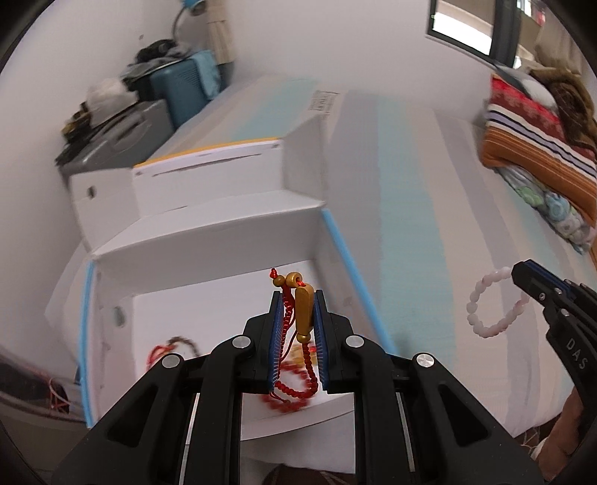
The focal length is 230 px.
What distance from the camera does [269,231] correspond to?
0.982 feet

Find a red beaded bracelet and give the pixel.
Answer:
[295, 373]

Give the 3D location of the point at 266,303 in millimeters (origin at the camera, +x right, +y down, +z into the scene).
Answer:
(-44, 86, 331)

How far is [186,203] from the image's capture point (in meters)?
0.45

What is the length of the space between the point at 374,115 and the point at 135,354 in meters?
1.04

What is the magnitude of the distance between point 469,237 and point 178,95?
1.10 meters

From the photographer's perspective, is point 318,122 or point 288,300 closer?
point 288,300

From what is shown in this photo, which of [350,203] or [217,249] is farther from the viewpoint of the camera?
[350,203]

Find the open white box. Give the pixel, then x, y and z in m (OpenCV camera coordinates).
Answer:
[209,269], at (-0.129, 0.035, 0.322)

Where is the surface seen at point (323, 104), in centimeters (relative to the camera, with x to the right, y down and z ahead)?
(10.9, -57.5, 80.5)

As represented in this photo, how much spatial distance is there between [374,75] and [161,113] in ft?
3.19

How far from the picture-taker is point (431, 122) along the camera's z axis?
79.1 cm

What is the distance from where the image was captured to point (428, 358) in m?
0.06

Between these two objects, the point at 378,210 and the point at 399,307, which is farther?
the point at 378,210

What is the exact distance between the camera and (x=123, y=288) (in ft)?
0.95

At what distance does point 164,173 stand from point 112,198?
0.14m

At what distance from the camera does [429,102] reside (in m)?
0.86

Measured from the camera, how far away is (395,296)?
0.34m

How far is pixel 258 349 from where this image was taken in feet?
0.25
